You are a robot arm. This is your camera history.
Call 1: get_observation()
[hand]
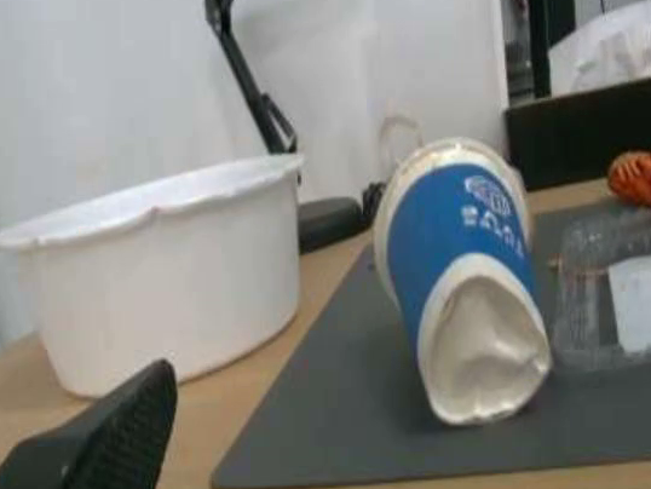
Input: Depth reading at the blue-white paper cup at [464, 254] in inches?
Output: Around 10.2 in
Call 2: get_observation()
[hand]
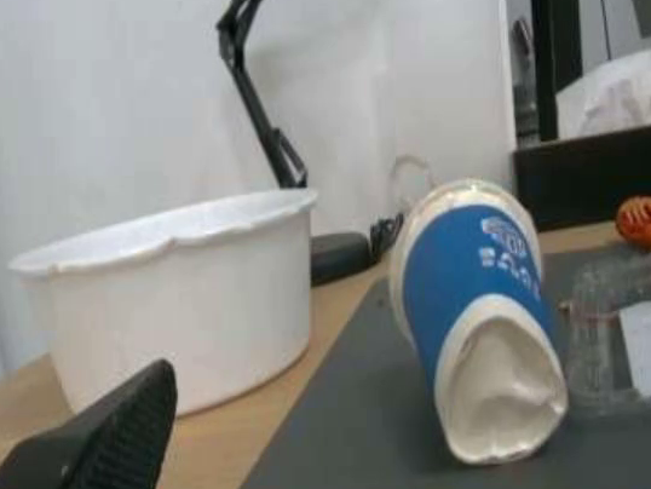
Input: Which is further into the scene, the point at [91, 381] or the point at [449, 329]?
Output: The point at [91, 381]
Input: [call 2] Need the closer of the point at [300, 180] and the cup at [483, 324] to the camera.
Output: The cup at [483, 324]
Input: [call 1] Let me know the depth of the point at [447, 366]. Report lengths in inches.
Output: Around 10.2 in
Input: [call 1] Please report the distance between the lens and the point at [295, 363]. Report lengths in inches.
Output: Around 15.4 in
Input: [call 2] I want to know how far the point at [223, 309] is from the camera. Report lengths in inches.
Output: Around 15.5 in
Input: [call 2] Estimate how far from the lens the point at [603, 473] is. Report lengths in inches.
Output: Around 9.4 in
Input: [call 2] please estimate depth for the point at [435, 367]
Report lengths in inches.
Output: Around 10.6 in
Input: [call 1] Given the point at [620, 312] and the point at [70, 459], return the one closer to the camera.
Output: The point at [70, 459]
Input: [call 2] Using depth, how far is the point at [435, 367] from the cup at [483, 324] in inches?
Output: Around 1.3 in
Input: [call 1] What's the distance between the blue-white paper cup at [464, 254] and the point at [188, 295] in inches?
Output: Around 7.9 in
